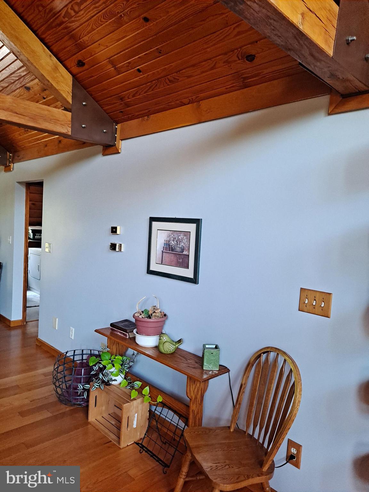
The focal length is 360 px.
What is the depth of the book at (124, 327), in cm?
297.7
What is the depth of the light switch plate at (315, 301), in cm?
192.6
